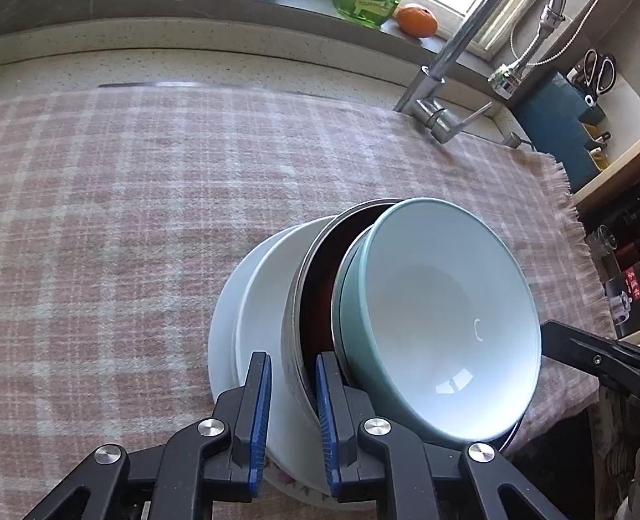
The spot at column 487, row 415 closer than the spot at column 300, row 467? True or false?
true
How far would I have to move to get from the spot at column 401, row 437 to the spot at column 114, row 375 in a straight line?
0.180 m
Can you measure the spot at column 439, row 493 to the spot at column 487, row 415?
0.070 m
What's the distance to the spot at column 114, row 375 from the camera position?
0.174 m
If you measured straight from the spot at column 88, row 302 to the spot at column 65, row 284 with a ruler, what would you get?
0.022 m
